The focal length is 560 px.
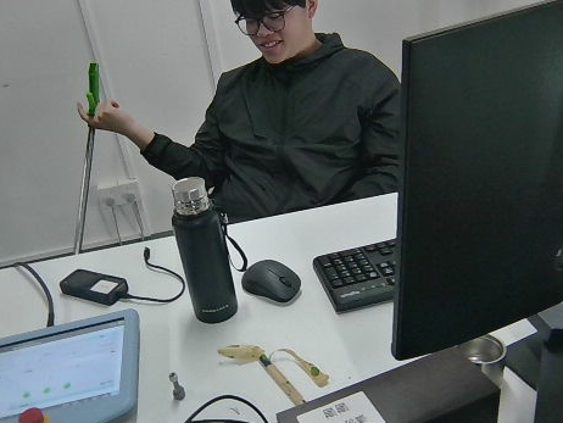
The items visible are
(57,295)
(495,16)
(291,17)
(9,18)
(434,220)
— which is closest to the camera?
(495,16)

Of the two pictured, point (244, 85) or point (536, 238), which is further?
point (244, 85)

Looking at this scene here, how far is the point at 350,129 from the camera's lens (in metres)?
1.372

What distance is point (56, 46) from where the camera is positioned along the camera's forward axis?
206.8 cm

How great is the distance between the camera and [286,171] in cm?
134.0

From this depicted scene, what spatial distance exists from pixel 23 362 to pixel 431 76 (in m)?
0.614

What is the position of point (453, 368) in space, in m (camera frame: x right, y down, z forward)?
(0.185, 0.170, 0.613)

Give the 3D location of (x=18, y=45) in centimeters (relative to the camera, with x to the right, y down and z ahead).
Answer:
(-96.6, -61.0, 204.1)

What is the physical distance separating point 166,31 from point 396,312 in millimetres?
1865

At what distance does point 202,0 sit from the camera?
210.2 centimetres

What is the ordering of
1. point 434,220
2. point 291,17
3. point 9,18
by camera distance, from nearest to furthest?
point 434,220
point 291,17
point 9,18

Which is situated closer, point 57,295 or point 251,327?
point 251,327

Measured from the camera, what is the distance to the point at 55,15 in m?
2.021

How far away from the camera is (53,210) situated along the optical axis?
2363 millimetres

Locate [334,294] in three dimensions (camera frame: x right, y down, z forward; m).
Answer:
(0.077, 0.121, 0.827)

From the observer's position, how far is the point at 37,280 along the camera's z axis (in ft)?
3.059

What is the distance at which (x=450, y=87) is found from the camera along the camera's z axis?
0.434 meters

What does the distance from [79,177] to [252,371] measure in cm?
181.5

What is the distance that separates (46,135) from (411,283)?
2.038 m

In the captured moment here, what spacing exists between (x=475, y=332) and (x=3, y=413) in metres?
0.542

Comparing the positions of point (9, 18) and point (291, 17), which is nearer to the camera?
point (291, 17)

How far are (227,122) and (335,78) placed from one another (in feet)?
0.938

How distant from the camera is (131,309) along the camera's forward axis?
857mm
